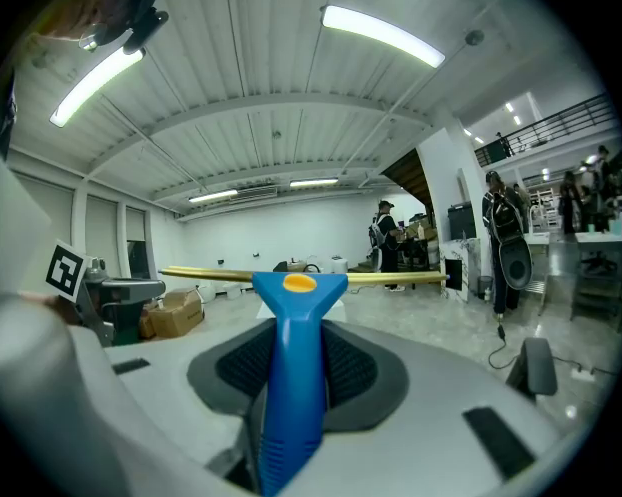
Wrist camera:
Prompt: I want the one farther from the camera, the spot at column 213, row 236 or the spot at column 285, row 144.
Response: the spot at column 213, row 236

Prompt: I want the one farther from the camera, the spot at column 271, row 160 or the spot at column 200, row 232.
Response: the spot at column 200, row 232

Prompt: I want the one farther from the camera, the spot at column 363, row 193 or the spot at column 225, row 305.
Response: the spot at column 363, row 193

Prompt: Next, the distance between the spot at column 200, row 232 and the spot at column 225, row 305. Use meters.
Response: 2.37m

Prompt: What's the distance from my viewpoint to the spot at column 425, row 224, in meters?
Response: 2.65m

Prompt: How far is the spot at column 271, row 160 from the spot at column 425, row 224, in meters?
Response: 3.31m

